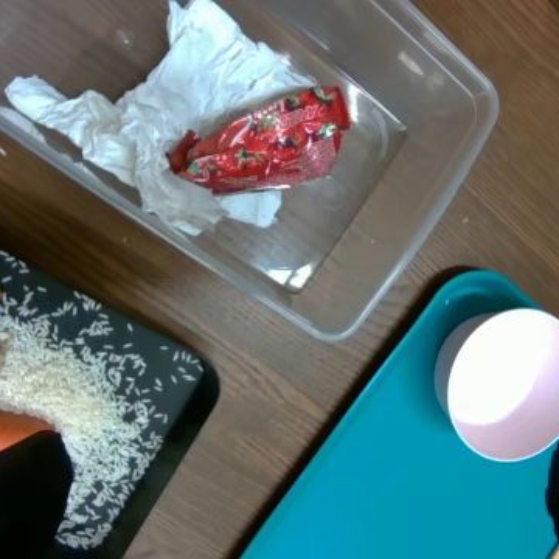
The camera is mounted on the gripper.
<question>If the image were rotated a full 360 degrees, which side would the white bowl @ (511, 367) be on, left or right?</question>
<answer>Right.</answer>
<question>Would a gripper entering from the right border of the photo reach the white bowl @ (511, 367) sooner than one entering from the left border?</question>
<answer>Yes.</answer>
